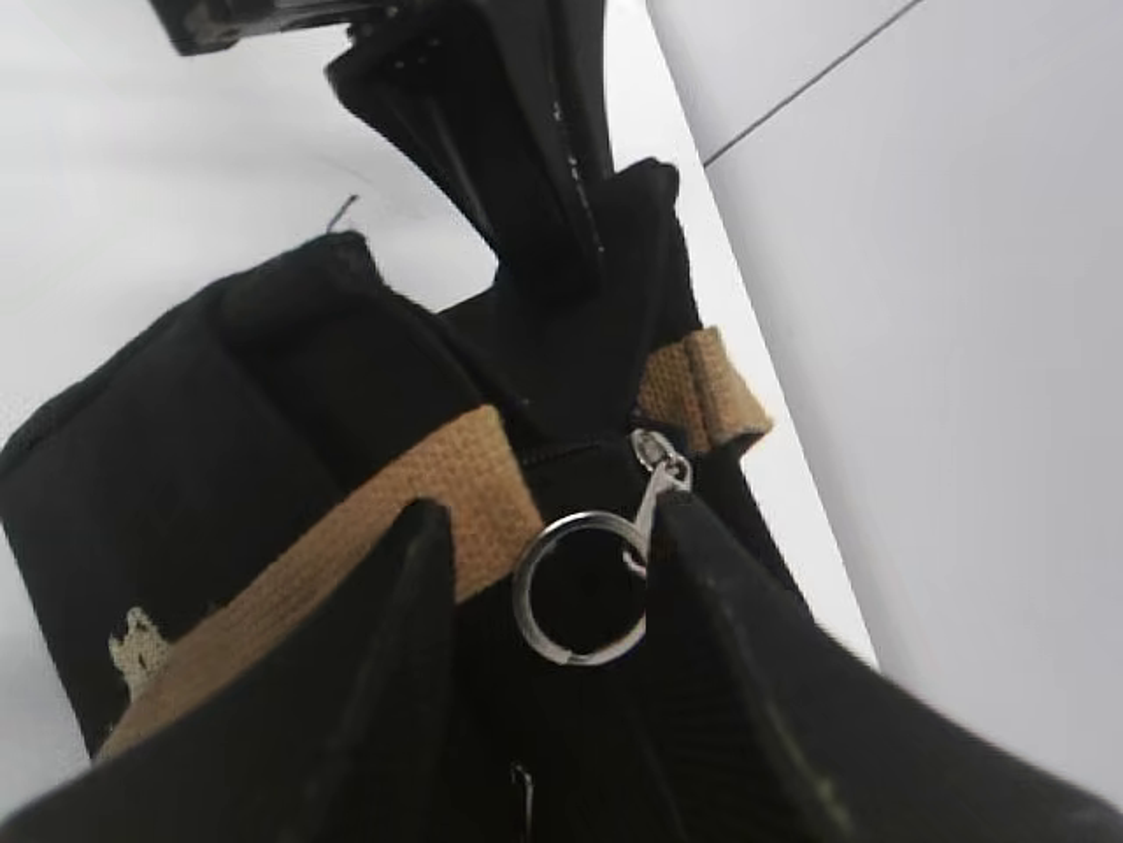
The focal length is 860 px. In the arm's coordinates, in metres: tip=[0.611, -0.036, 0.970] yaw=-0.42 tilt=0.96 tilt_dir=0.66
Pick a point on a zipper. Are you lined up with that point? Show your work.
Zipper: pixel (579, 589)
Going straight down, the gripper lands at: (501, 585)
Gap right in the picture ≈ 0.016 m
Gap up in the picture ≈ 0.002 m
Picture right, in the arm's axes = (cos(yaw), sin(yaw)) = (cos(-0.42), sin(-0.42)) = (0.913, -0.408)
Picture up, in the arm's axes = (-sin(yaw), cos(yaw)) = (0.408, 0.913)
Move = gap right × picture right + gap up × picture up = 0.016 × (0.913, -0.408) + 0.002 × (0.408, 0.913) = (0.015, -0.005) m
Target = tip + move = (0.611, -0.036) + (0.015, -0.005) = (0.626, -0.041) m
Length of the move = √(0.015² + (-0.005)²) = 0.016 m
Lined up (within 0.02 m)? 0.016 < 0.02, so yes
